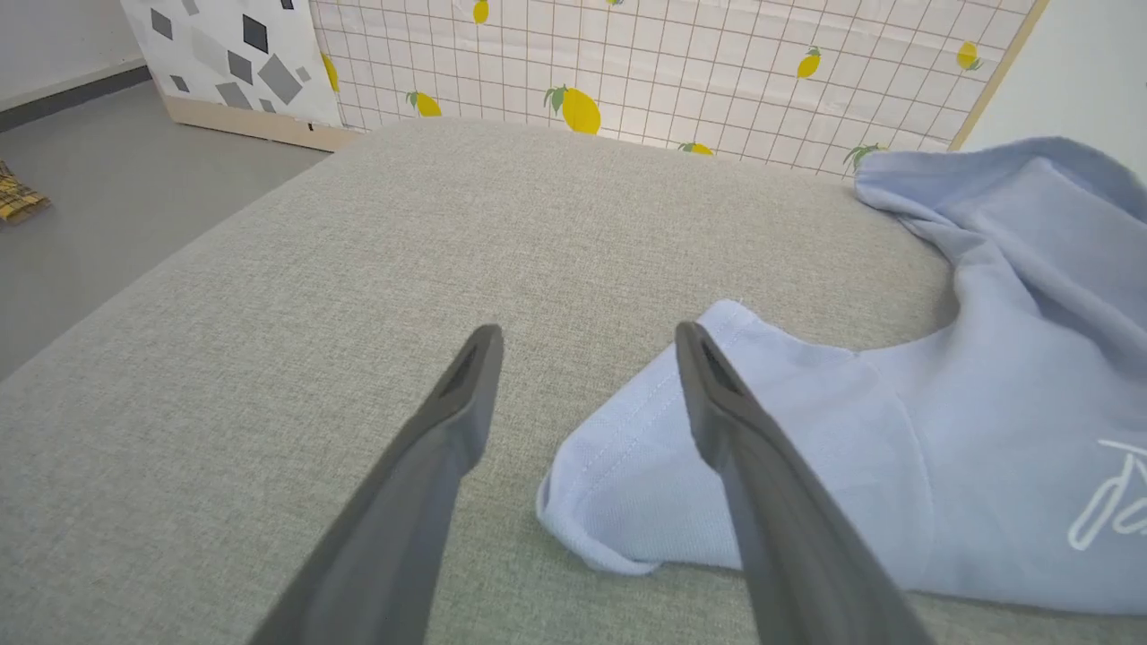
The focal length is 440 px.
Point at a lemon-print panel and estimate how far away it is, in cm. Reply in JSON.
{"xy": [717, 54], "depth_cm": 75.3}
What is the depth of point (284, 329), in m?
0.198
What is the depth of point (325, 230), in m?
0.259
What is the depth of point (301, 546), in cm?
13.5
